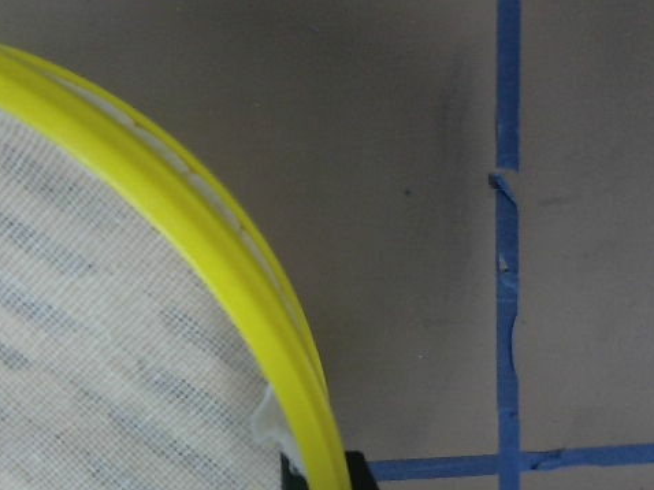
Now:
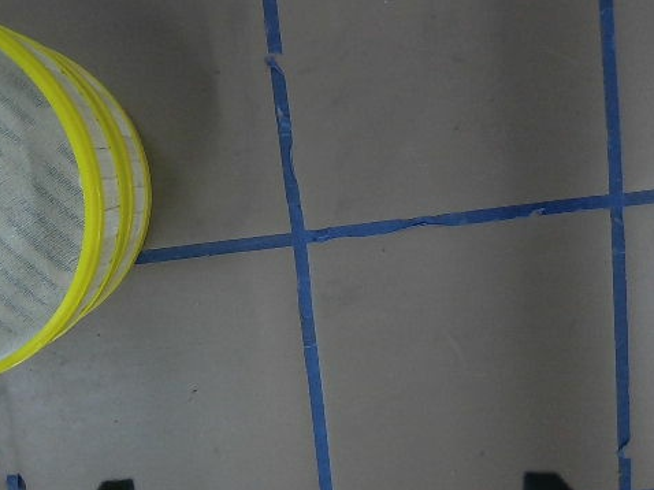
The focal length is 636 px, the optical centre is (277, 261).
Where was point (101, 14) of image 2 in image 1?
[224, 84]
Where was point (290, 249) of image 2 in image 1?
[494, 479]
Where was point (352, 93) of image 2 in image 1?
[623, 243]
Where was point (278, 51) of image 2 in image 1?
[512, 165]
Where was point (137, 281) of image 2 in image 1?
out of view
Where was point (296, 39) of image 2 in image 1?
[543, 149]
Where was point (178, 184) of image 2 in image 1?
[324, 366]
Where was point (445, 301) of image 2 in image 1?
out of view
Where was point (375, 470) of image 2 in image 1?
out of view
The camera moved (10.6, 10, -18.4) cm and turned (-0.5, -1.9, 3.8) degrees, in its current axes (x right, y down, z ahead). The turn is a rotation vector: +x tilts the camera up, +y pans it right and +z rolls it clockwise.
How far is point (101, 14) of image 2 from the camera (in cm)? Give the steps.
Same point in image 1: (224, 84)
Lens distortion: small
Without the rotation = (224, 84) rotated by (0.5, 1.9, -3.8) degrees = (233, 82)
Disparity in x = 233 - 101 = 132 px
Pixels from centre = 233 - 277 = -44 px
Depth = (focal length * move right - pixels from centre * move ahead) / disparity = (636 * 10.6 - (-44) * (-18.4)) / 132 = (6741.6 - 809.6) / 132 = 5932 / 132 = 44.9 cm
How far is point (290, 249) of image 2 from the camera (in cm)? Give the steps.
Same point in image 1: (494, 479)
Lens distortion: small
Without the rotation = (494, 479) rotated by (0.5, 1.9, -3.8) degrees = (531, 460)
Disparity in x = 531 - 290 = 241 px
Pixels from centre = 531 - 277 = 254 px
Depth = (focal length * move right - pixels from centre * move ahead) / disparity = (636 * 10.6 - 254 * (-18.4)) / 241 = (6741.6 - (-4673.6)) / 241 = 11415.2 / 241 = 47.4 cm
